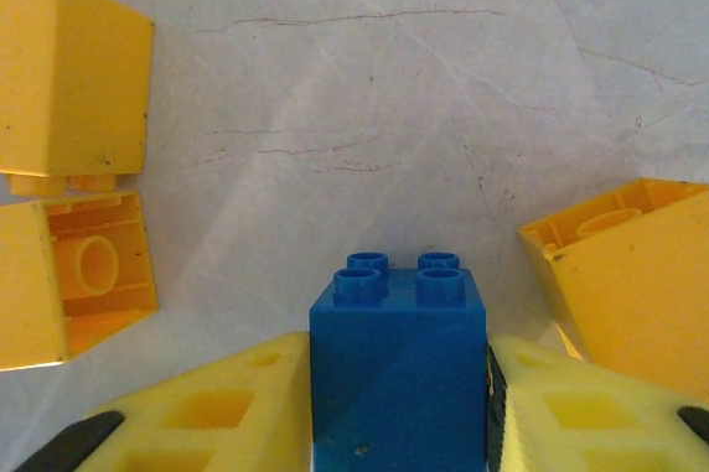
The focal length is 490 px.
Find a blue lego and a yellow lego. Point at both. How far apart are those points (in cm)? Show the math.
Blue lego: at (398, 335), depth ≈ 8.5 cm
Yellow lego: at (76, 50), depth ≈ 9.5 cm
Gap in the image plane ≈ 8.3 cm
Depth gap = 9.5 − 8.5 = 1.0 cm
Total distance = √(gap in the image plane² + depth gap²) = √(8.3² + 1.0²) = 8.4 cm
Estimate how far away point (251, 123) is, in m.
0.12
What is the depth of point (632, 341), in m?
0.08
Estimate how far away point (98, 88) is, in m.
0.10
